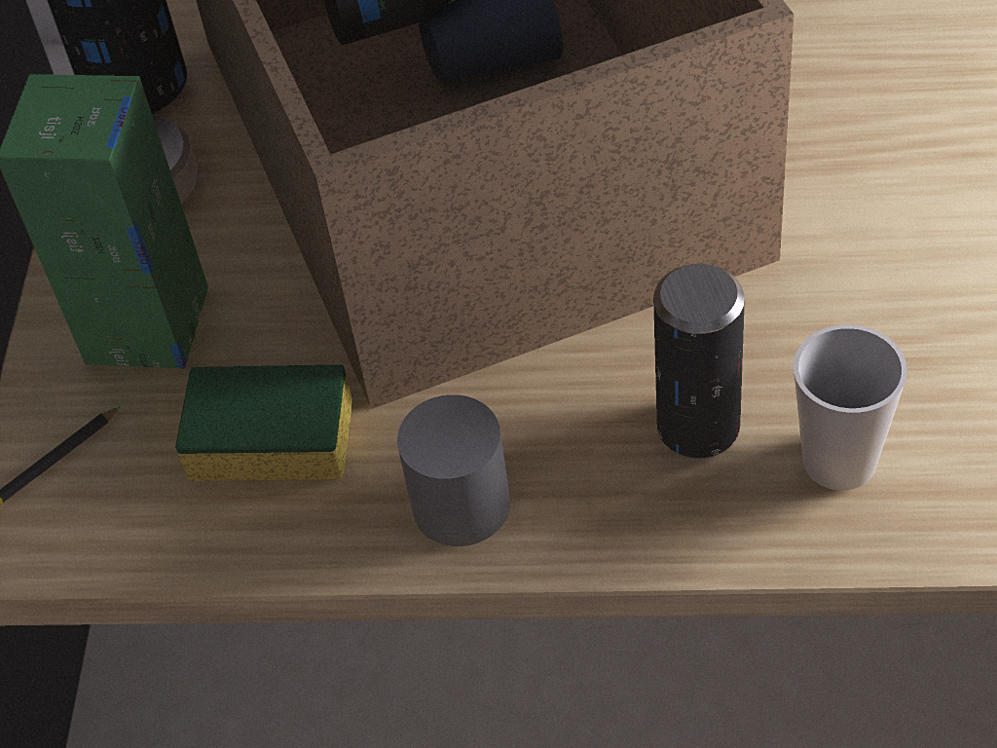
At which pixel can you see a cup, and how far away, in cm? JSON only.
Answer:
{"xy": [846, 382], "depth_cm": 110.3}

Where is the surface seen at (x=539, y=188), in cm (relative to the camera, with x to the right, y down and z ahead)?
(2.5, -11.3, 108.7)

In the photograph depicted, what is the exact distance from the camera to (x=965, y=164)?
1272mm

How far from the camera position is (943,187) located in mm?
1260

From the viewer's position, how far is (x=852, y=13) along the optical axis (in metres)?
1.379

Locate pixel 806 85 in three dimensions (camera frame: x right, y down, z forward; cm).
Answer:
(23.0, -21.5, 133.5)

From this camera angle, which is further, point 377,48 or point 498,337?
point 377,48

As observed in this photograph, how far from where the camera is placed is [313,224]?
1.116 metres

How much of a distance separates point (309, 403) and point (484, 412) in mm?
129

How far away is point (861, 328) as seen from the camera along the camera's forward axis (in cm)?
106.9

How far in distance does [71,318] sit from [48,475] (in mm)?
105

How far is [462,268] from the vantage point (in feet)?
3.657

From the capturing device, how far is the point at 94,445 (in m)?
1.184

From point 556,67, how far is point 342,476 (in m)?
0.397

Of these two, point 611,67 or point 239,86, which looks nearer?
point 611,67

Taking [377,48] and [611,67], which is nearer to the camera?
[611,67]

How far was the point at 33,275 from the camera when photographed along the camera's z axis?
50.55 inches

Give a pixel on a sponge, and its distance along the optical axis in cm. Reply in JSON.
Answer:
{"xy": [265, 423], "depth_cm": 113.6}

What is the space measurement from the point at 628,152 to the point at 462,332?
0.164 metres
